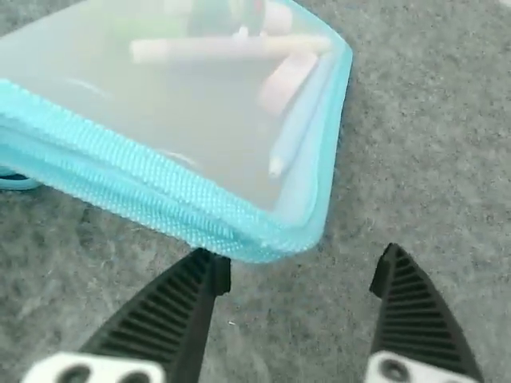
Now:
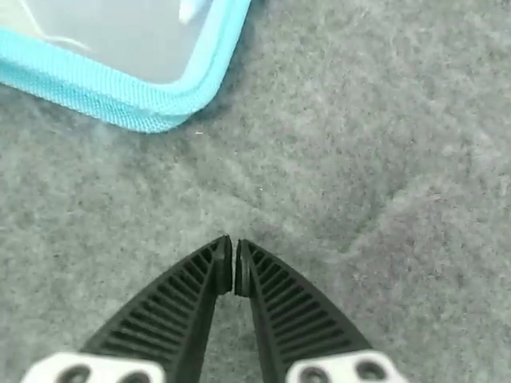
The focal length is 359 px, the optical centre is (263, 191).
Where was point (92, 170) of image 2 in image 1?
hidden
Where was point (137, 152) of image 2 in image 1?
hidden
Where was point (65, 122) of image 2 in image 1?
hidden
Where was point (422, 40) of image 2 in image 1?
[417, 250]
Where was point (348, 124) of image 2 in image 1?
[350, 324]
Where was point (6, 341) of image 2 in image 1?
out of view
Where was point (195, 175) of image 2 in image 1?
[222, 363]
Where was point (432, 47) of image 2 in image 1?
[425, 256]
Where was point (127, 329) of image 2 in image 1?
on the gripper
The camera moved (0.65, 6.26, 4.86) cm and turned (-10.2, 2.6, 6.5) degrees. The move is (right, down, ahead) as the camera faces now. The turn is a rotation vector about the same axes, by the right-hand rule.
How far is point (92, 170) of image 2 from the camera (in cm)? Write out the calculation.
Same point in image 1: hidden, so can't triangulate
Depth ~ 13.8 cm
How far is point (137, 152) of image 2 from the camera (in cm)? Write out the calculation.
Same point in image 1: hidden, so can't triangulate
Depth ~ 14.3 cm
